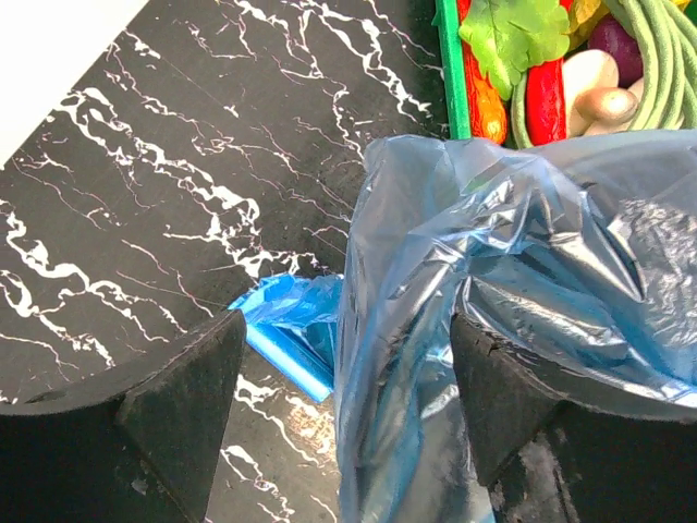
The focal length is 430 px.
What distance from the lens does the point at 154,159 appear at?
1.316 feet

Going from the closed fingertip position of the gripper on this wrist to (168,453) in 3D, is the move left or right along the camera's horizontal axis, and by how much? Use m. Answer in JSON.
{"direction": "left", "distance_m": 0.037}

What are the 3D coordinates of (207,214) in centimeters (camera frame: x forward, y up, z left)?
(40.1, 4.9, 13.5)

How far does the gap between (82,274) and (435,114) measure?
0.370m

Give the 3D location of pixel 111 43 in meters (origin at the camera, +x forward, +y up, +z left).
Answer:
(0.405, 0.214, 0.230)

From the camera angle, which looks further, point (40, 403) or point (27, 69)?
point (27, 69)

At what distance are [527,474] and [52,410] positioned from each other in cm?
8.4

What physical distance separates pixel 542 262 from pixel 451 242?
3.1cm

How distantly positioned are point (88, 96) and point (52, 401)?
42.7 centimetres

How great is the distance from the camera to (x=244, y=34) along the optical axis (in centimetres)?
41.3

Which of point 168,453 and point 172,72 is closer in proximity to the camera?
point 168,453

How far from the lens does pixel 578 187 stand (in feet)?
0.436

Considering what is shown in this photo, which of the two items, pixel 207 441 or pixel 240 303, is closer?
pixel 207 441

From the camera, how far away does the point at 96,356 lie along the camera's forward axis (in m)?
0.387

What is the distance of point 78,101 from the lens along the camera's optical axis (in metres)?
0.400

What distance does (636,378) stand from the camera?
0.428ft

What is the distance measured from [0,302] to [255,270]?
0.766ft

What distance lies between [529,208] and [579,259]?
0.022 metres

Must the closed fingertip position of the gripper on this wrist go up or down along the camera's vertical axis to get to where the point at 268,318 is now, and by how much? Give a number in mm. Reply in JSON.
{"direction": "down", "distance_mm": 27}

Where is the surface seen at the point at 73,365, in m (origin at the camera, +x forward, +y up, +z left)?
(0.386, -0.092, 0.254)

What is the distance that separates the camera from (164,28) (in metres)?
0.409

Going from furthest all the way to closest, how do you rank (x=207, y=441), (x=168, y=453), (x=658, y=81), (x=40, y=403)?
1. (x=658, y=81)
2. (x=207, y=441)
3. (x=168, y=453)
4. (x=40, y=403)

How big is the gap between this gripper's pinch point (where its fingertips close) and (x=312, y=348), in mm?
246

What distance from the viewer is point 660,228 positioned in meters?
0.131

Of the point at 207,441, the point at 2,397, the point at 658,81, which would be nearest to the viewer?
the point at 207,441

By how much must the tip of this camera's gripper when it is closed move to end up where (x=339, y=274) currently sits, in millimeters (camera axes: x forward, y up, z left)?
(255, 11, 8)

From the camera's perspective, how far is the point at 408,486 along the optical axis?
0.440ft
